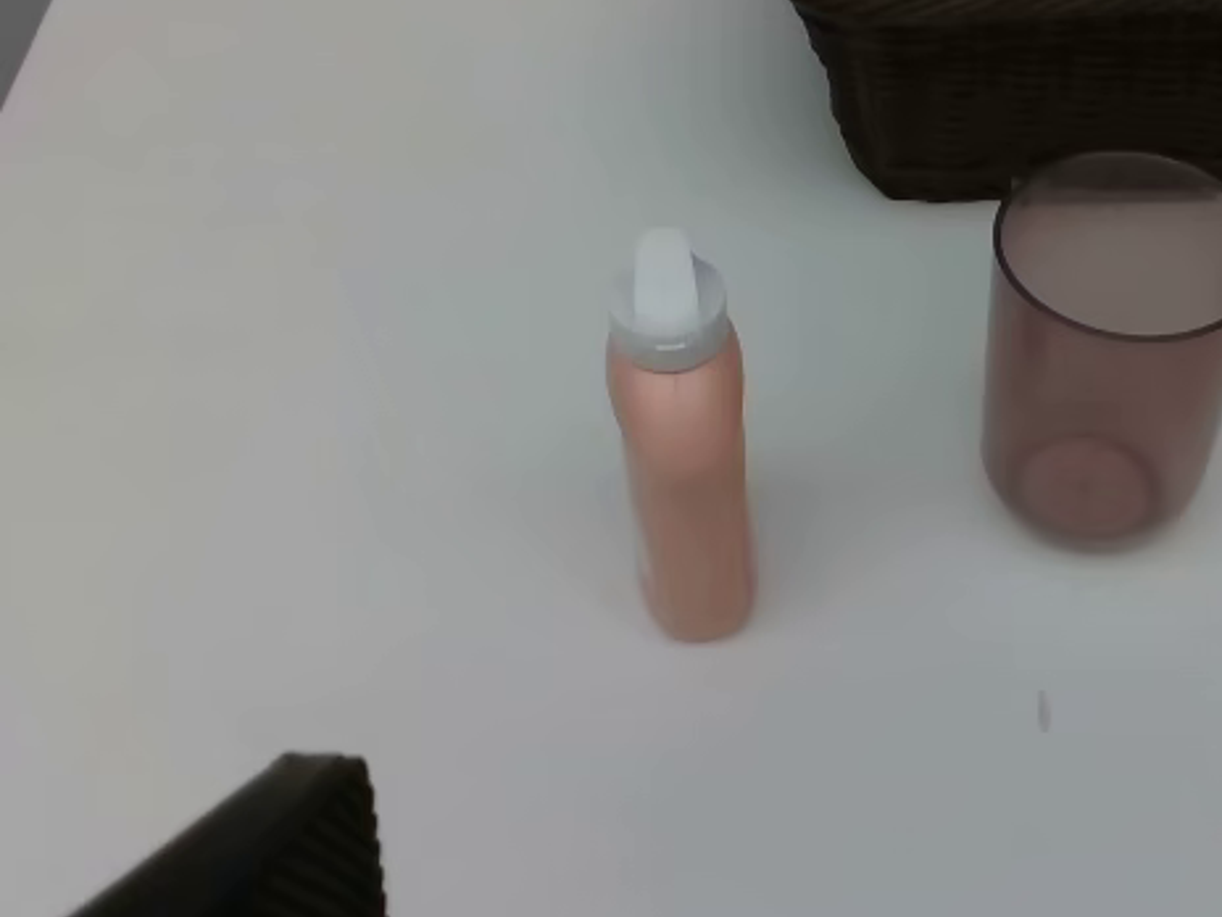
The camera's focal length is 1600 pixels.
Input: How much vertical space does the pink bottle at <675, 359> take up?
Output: 11.5 cm
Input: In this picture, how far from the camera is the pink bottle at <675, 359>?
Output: 37.2 cm
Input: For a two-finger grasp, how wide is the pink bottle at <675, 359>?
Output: 2.9 cm
